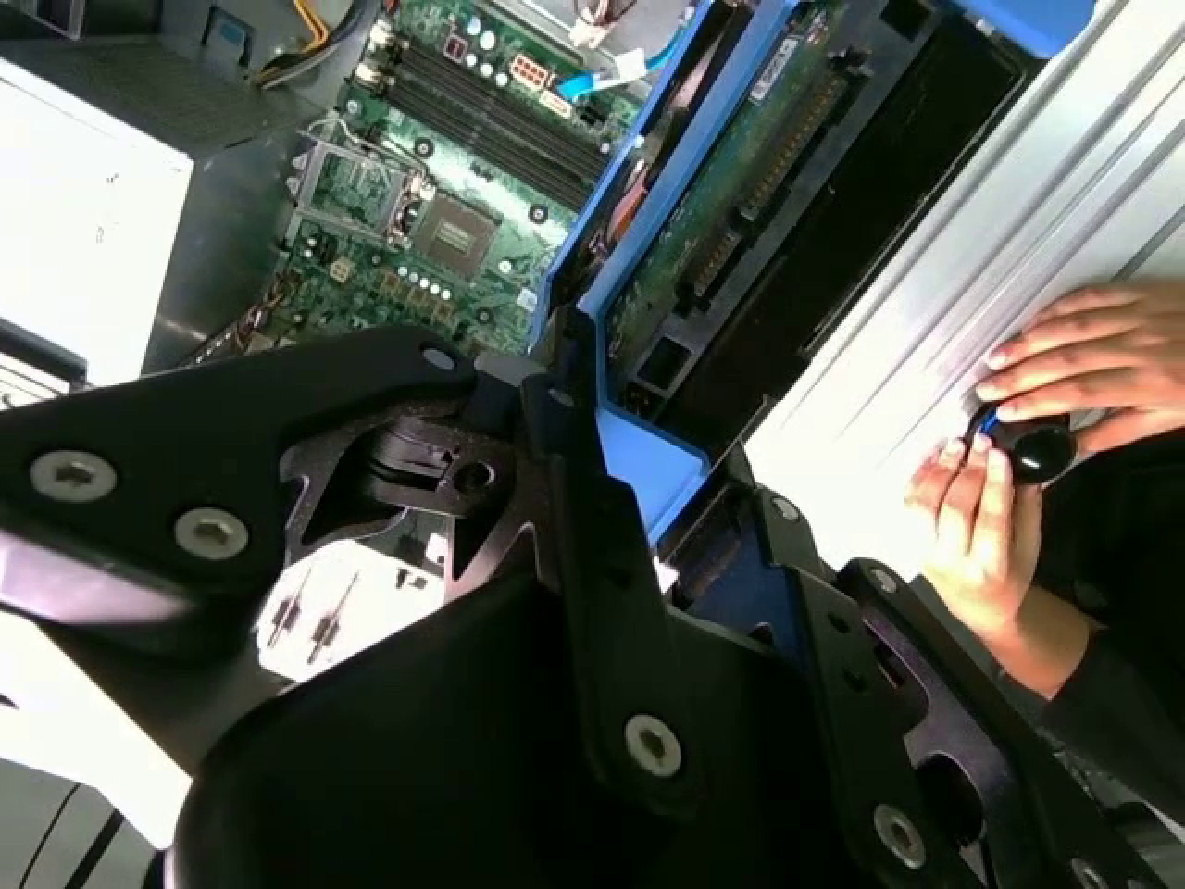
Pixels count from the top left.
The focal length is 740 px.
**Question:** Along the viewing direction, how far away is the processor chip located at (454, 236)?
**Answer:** 44.4 cm

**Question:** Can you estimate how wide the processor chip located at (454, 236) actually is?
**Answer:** 4.2 cm

